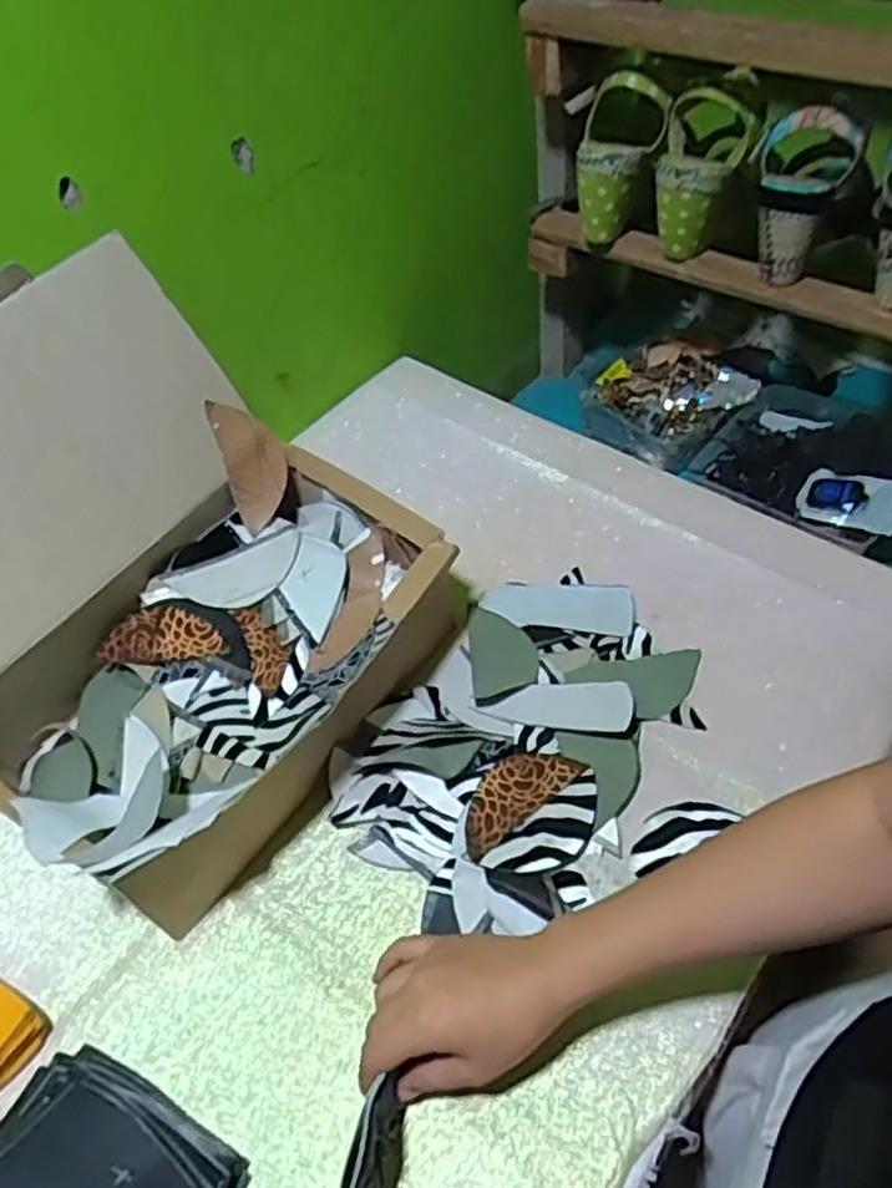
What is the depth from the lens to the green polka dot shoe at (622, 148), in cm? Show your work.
Edges: (651, 77), (586, 243)
Physical size parallel to the image plane ≈ 17.1 cm
Size in pixels = √((651 − 586)² + (243 − 77)²) = 178 px
Focal length ≈ 810 px
Depth = focal length × physical size ÷ size in pixels = 810 × 17.1 ÷ 178 = 77.8 cm
